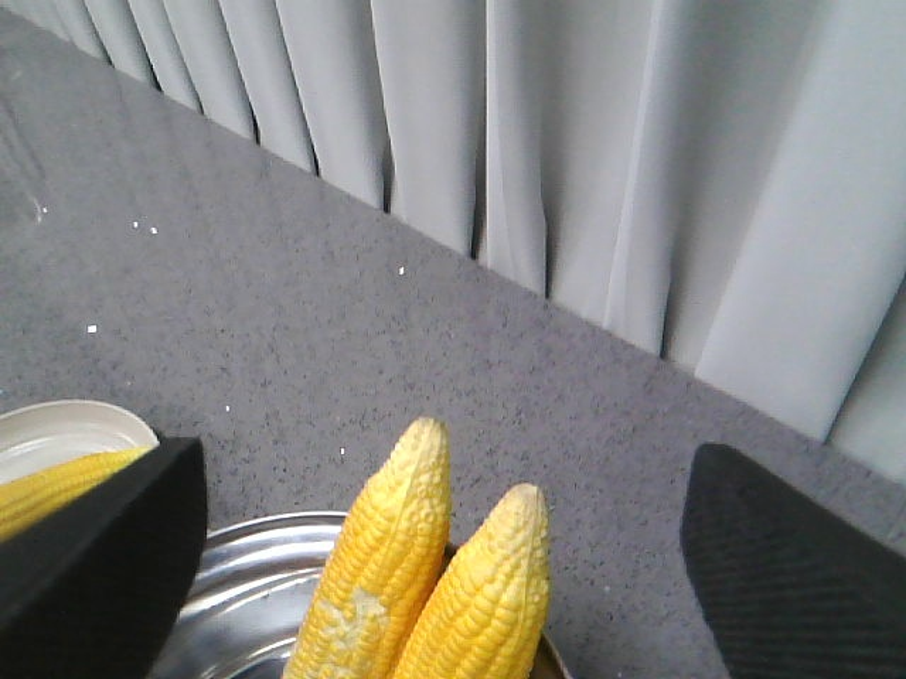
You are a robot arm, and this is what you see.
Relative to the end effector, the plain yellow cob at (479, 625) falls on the right.
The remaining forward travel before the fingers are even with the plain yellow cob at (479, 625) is 84 mm.
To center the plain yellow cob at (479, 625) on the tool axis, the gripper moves 11 mm right and 113 mm down.
